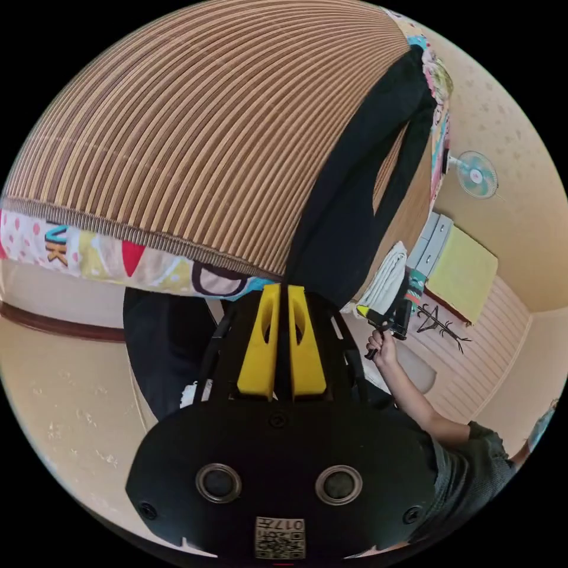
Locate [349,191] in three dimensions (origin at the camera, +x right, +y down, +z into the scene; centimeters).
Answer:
(9.3, -14.6, 21.1)

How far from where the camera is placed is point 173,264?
116 mm

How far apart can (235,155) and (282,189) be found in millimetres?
58

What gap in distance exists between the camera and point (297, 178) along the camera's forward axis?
0.148m

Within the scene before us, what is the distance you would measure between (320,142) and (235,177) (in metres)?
0.112

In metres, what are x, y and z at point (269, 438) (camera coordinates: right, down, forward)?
(-0.005, 0.047, 0.041)

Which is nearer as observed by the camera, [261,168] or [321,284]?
[261,168]

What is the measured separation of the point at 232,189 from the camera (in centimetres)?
11.4

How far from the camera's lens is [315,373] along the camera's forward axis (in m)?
0.066

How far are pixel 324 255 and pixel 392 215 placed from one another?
0.324 meters

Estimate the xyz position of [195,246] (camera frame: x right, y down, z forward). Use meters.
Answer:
(-0.072, -0.035, 0.119)

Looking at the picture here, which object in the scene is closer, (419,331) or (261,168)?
(261,168)

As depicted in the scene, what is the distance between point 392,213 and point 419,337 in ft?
7.387

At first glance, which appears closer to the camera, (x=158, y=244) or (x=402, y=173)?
(x=158, y=244)

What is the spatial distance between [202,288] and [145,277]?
0.056m

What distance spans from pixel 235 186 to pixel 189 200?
39mm

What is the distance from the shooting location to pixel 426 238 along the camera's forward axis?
1388 mm

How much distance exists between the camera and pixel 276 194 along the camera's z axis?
0.468 ft

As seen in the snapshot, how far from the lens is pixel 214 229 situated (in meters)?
0.123

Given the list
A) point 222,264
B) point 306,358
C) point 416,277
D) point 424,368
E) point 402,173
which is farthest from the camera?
point 424,368

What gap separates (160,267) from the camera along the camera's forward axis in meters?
0.111

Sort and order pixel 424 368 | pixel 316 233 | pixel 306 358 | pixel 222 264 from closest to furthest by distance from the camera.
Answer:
1. pixel 306 358
2. pixel 222 264
3. pixel 316 233
4. pixel 424 368

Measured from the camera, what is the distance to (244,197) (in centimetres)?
12.5
